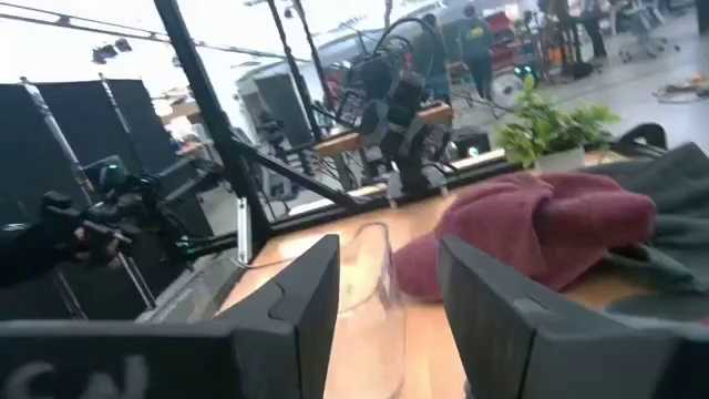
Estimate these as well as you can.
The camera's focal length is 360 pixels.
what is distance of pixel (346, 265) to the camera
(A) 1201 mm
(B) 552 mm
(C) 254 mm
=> (B)
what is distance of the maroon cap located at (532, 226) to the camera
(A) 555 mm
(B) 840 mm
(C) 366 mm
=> (C)
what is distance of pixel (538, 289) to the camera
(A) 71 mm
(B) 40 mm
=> (A)
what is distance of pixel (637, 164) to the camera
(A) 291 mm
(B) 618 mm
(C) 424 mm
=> (C)
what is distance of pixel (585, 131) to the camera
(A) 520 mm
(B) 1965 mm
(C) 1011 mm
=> (A)
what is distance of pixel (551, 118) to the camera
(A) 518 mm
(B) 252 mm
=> (A)
